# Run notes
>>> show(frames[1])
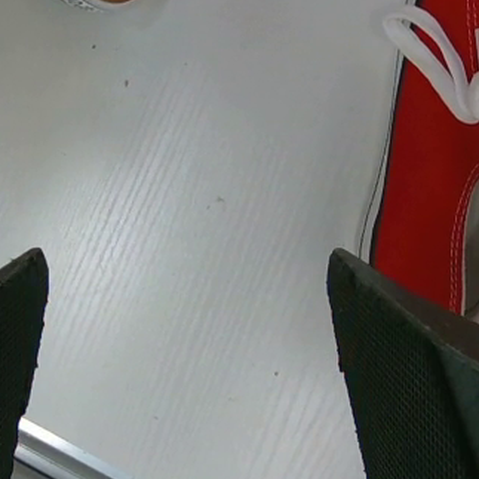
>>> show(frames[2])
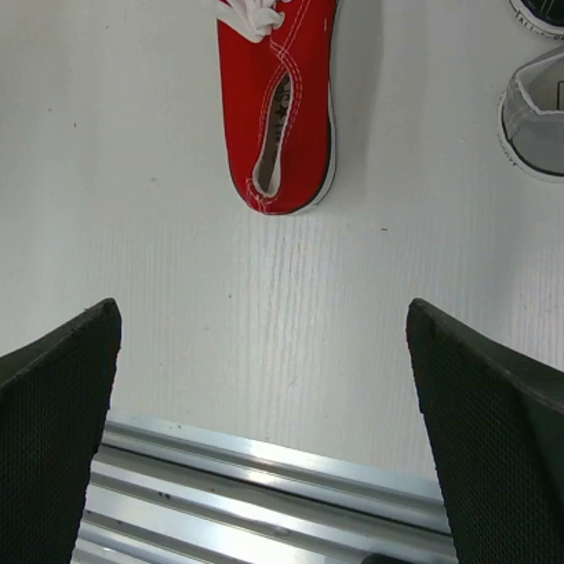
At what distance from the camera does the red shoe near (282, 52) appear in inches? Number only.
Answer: 10.9
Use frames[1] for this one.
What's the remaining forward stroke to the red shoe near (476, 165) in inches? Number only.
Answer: 3.5
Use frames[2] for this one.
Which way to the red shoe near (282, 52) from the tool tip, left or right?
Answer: right
